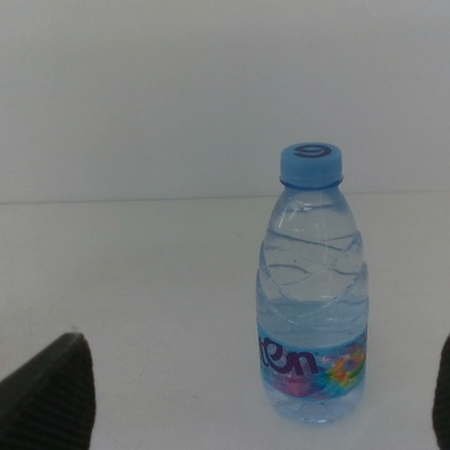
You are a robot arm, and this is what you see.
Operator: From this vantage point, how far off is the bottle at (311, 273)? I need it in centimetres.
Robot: Approximately 29.8 cm
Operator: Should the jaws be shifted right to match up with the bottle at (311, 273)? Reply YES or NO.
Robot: YES
